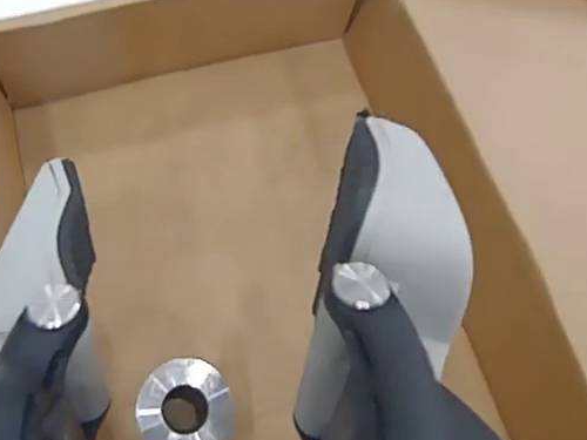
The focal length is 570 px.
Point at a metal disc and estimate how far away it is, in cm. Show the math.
Pixel: (193, 380)
Edge pixels: (142, 434), (228, 387)
Size in pixels = √((228 − 142)² + (434 − 387)²) = 98 px
Physical size ≈ 4.4 cm
Distance from the camera = focal length × physical size / size in pixels = 570 × 4.4 / 98 = 25.6 cm
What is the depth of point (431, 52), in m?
0.268
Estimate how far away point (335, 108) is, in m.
0.325
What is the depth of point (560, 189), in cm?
25.9
